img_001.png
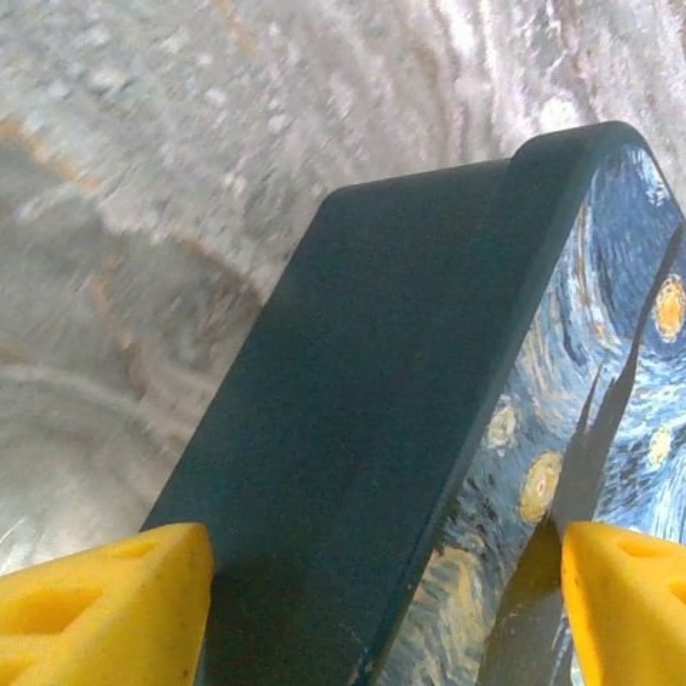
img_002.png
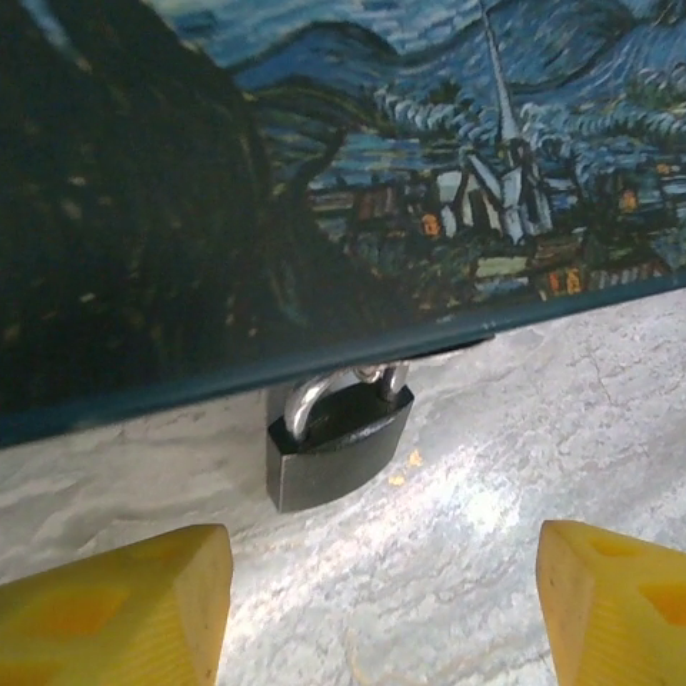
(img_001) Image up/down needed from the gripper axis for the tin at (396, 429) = up
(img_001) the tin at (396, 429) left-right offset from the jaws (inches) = 0.1 right
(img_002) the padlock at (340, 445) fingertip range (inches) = 1.0
